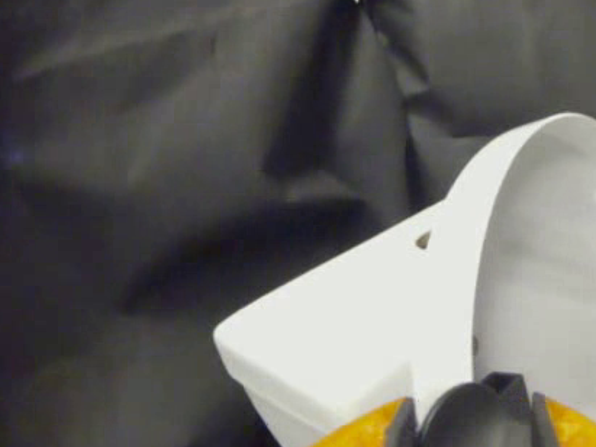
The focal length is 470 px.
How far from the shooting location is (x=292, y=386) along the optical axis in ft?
0.667

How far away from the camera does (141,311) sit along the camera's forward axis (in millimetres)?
360

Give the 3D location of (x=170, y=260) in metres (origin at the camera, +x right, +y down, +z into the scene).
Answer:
(-0.105, 0.032, 0.375)

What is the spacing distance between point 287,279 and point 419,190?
0.275 meters

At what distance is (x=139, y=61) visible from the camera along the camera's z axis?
0.383 m

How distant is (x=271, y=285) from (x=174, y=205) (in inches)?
4.75

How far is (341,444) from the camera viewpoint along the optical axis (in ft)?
0.378

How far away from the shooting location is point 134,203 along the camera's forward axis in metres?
0.362

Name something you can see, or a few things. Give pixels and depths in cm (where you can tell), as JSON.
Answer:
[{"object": "white toilet lid", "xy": [580, 264]}, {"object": "tank", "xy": [331, 337], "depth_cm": 22.8}, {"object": "dark round knob", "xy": [460, 436]}]

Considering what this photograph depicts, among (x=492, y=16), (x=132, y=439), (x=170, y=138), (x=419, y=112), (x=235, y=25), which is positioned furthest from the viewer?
(x=419, y=112)

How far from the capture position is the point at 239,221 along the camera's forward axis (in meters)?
0.407

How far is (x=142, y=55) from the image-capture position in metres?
0.384

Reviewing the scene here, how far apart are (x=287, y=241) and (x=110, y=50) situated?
259 mm

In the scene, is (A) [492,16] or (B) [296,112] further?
(A) [492,16]

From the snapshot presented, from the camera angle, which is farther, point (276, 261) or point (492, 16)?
point (492, 16)

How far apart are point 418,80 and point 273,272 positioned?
0.361m

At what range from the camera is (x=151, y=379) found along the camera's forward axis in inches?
13.74

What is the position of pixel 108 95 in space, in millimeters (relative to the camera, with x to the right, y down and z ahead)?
(-170, -116, 367)
